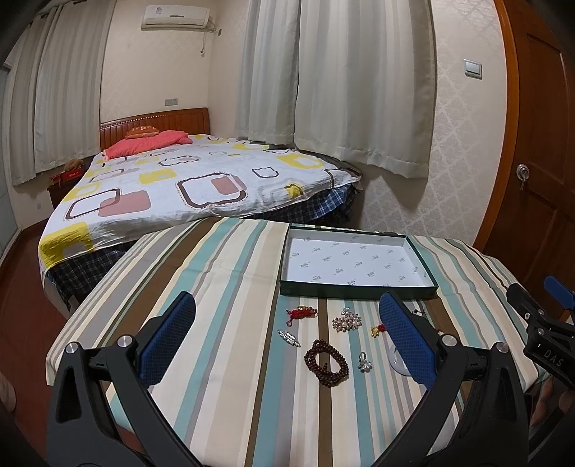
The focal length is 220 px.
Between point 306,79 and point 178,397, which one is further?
point 306,79

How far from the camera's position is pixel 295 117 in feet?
4.381

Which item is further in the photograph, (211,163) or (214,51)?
(214,51)

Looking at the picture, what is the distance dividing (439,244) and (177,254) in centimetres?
79.6

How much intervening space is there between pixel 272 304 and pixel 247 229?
288 millimetres

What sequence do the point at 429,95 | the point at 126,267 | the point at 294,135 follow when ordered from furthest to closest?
the point at 294,135, the point at 429,95, the point at 126,267

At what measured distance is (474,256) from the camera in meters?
0.542

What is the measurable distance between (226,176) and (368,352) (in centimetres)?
83.1

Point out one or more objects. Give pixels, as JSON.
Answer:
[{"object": "dark bead bracelet", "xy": [326, 363]}]

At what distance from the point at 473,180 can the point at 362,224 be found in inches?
28.21

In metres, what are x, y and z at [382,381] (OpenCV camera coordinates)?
(0.137, 0.216, 0.244)

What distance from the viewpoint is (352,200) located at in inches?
49.70

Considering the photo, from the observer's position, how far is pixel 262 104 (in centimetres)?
141.8

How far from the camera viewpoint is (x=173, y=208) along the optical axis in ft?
2.147

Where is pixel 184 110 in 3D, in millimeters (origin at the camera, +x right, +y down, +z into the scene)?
(-1246, -1476, 2189)

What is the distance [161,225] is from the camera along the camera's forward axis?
1.970 ft

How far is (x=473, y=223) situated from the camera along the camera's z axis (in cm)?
76.5

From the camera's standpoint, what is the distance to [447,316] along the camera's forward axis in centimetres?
34.1
